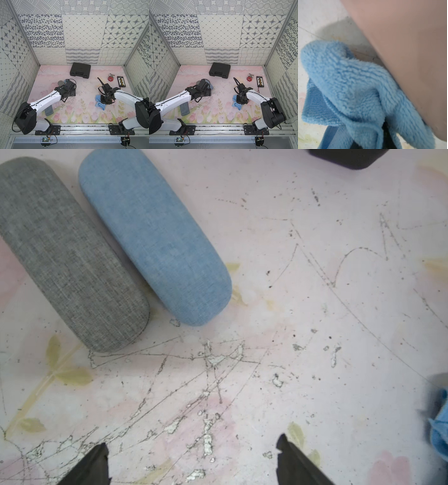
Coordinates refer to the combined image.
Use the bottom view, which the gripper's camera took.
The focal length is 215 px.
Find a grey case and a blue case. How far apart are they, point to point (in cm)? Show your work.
Grey case: at (60, 255), depth ≈ 15.6 cm
Blue case: at (154, 235), depth ≈ 16.4 cm
Offset in the image plane ≈ 6.8 cm
Depth offset = 16.4 − 15.6 = 0.8 cm
Total distance = √(offset in the image plane² + depth offset²) = √(6.8² + 0.8²) = 6.8 cm
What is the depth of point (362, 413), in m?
0.22
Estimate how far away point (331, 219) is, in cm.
22.9
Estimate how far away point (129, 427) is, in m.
0.19
